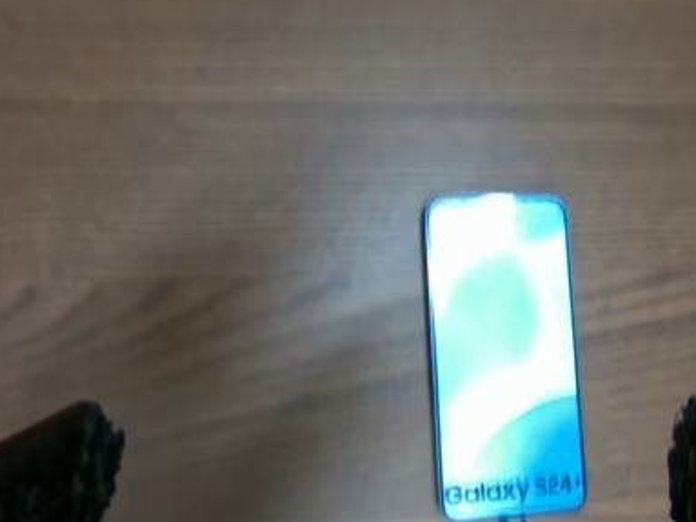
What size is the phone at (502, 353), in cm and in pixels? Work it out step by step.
Real span: about 16.0 cm
Edges: (491, 193), (514, 515)
Apparent span = sqrt((514 - 491)^2 + (515 - 193)^2) = 323 px
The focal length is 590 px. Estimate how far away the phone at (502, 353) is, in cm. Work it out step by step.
Distance from the camera = focal length * real span / apparent span = 590 * 16.0 / 323 = 29.2 cm
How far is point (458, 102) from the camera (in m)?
0.319
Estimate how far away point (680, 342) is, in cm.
32.1
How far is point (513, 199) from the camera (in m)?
0.307
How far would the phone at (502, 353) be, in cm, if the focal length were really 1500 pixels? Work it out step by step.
Distance from the camera = focal length * real span / apparent span = 1500 * 16.0 / 323 = 74.3 cm
